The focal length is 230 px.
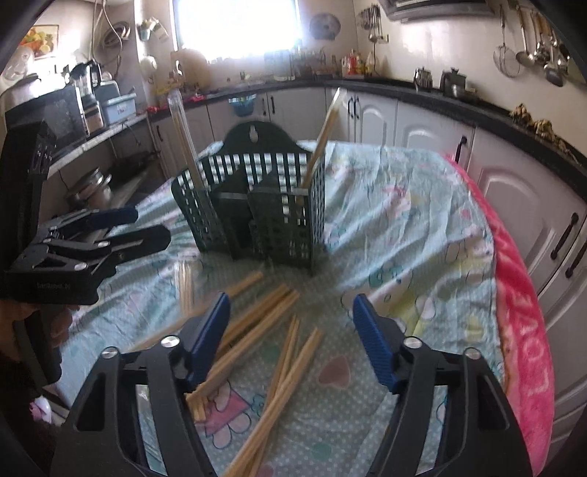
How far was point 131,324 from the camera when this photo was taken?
8.57 inches

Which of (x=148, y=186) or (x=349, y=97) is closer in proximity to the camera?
(x=349, y=97)

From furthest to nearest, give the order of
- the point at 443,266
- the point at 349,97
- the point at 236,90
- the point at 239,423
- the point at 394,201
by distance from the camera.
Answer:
the point at 236,90, the point at 349,97, the point at 394,201, the point at 443,266, the point at 239,423

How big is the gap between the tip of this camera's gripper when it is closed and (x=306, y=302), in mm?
109

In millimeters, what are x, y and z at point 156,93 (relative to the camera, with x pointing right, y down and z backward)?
(-1171, -1288, -1381)

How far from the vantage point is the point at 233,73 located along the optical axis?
60.18 inches

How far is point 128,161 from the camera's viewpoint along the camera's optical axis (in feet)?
3.776

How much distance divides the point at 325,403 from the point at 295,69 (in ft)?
6.990

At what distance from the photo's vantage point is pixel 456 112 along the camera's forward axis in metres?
0.427

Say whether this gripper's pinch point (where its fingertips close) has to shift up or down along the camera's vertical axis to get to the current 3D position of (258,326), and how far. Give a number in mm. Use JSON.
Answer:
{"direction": "down", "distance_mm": 47}

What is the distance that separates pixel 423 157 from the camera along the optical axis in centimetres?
50.2

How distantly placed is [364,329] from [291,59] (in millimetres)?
2130

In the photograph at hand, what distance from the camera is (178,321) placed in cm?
22.3

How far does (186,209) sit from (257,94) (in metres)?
1.362

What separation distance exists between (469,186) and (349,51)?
1928mm

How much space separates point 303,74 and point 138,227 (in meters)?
1.871

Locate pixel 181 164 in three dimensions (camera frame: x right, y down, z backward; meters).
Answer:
(-0.803, -0.561, -1.446)

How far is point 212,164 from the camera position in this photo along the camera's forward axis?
11.62 inches

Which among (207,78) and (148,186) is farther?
(207,78)

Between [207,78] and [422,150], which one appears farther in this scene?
[207,78]

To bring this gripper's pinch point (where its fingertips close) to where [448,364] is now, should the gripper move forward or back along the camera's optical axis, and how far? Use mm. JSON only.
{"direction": "back", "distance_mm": 69}

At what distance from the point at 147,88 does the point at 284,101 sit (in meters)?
1.179

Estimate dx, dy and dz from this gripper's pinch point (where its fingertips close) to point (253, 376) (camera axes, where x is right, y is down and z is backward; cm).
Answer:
(-3.6, 8.5, -4.6)

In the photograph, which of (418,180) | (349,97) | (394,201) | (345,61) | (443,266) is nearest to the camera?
(443,266)

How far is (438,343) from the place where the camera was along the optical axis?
0.172 meters

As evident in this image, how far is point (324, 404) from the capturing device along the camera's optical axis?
0.150 meters

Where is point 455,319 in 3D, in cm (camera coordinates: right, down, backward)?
(17.8, 8.5, -18.6)
